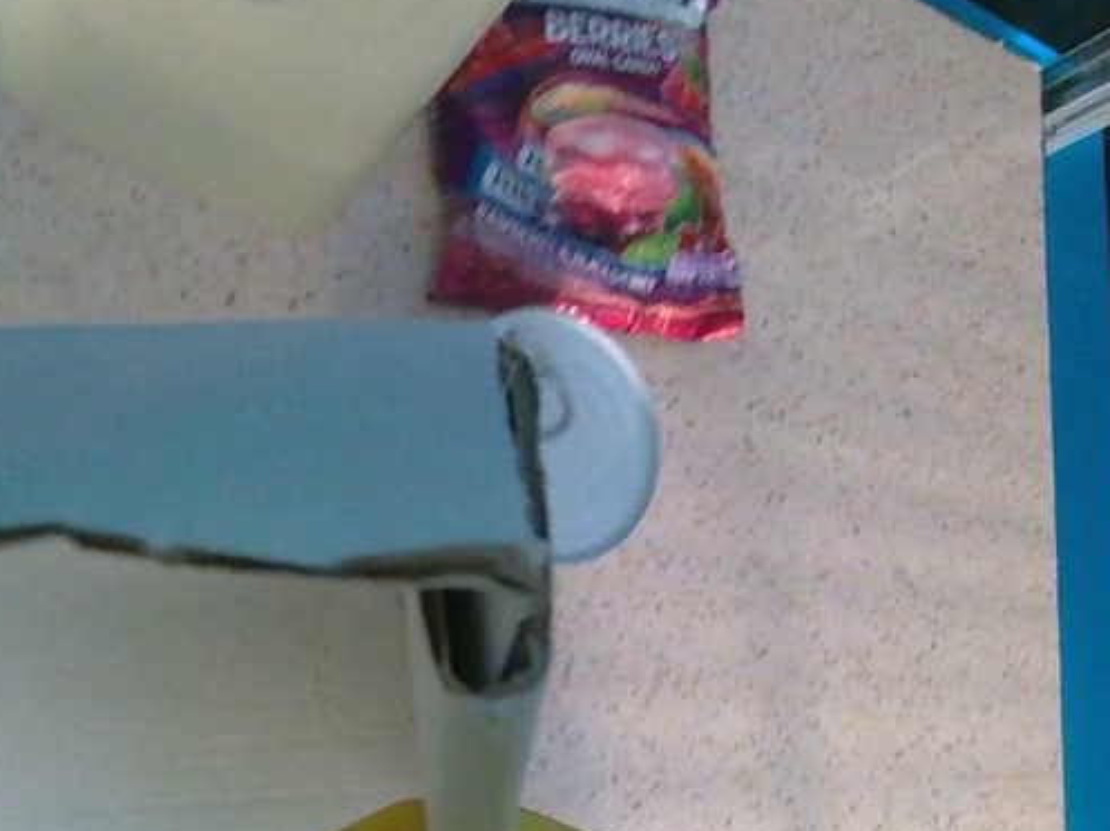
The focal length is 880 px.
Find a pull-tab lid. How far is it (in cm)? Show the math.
Location: (599, 443)
Endpoints: (562, 315), (618, 543)
Apparent size = √((618 - 562)² + (543 - 315)²) = 235 px
True size ≈ 6.9 cm
Distance = focal length × true size / apparent size = 880 × 6.9 / 235 = 25.8 cm
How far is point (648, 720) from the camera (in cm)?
33.0
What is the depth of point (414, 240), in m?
0.310
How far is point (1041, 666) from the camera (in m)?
0.435
